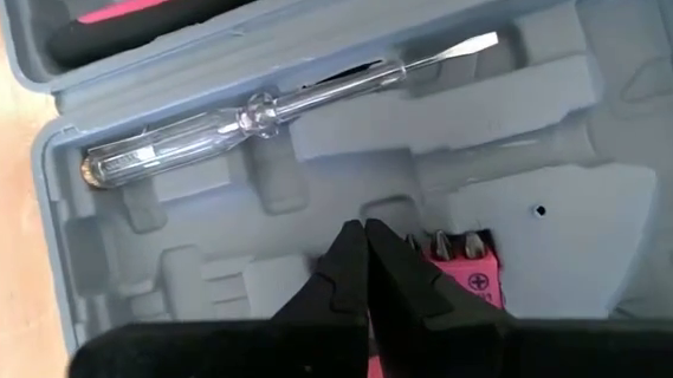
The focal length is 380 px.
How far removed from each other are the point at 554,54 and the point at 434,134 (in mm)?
40

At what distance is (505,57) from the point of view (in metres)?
0.114

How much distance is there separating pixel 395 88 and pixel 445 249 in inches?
2.03

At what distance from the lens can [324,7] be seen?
11.1 centimetres

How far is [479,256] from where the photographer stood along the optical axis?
0.111 meters

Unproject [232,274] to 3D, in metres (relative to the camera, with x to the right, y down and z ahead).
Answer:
(-0.035, 0.029, 0.130)

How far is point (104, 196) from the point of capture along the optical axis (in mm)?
135

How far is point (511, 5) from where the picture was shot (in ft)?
0.346

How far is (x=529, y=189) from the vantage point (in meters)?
0.110

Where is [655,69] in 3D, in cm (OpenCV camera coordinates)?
(9.3, -3.5, 11.1)

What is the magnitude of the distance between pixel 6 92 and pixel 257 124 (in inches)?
5.41

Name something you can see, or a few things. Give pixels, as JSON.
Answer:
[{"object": "clear-handled screwdriver", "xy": [273, 111]}]

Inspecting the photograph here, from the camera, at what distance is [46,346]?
0.546ft

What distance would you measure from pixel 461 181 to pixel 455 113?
2.0 centimetres

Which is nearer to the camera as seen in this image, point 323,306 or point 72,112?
point 323,306

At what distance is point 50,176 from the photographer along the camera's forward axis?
12.5 centimetres

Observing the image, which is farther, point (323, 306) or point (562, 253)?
point (562, 253)

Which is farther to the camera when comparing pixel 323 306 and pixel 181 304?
pixel 181 304
